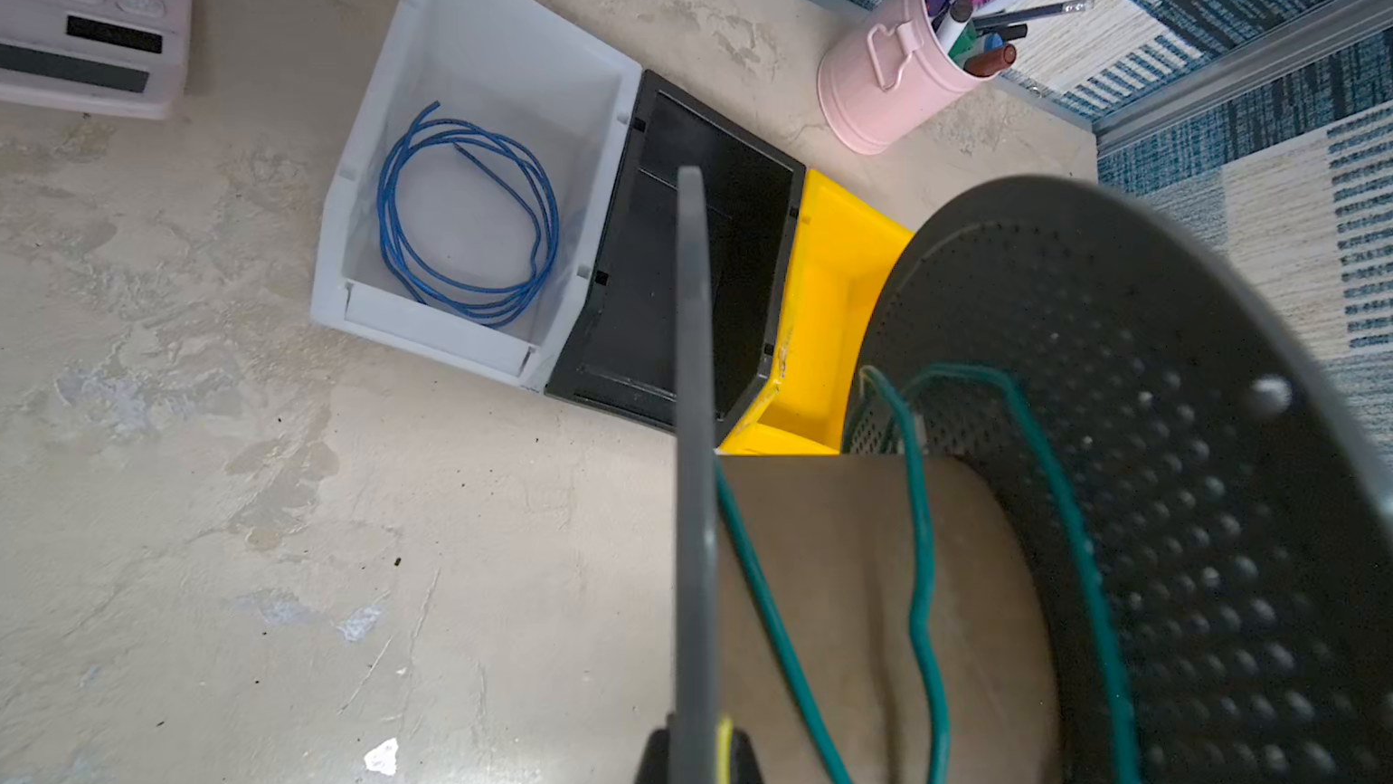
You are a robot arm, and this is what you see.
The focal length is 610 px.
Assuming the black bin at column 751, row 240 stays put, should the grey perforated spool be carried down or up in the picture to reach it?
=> up
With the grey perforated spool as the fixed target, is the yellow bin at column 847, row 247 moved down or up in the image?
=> down
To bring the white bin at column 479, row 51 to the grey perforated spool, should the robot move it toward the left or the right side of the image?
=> right
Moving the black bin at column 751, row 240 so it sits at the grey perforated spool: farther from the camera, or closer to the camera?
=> closer
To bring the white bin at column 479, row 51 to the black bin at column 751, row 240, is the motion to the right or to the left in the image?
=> right
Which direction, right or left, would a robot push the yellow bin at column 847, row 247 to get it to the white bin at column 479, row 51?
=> left
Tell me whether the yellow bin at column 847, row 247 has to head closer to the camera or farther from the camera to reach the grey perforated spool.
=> closer
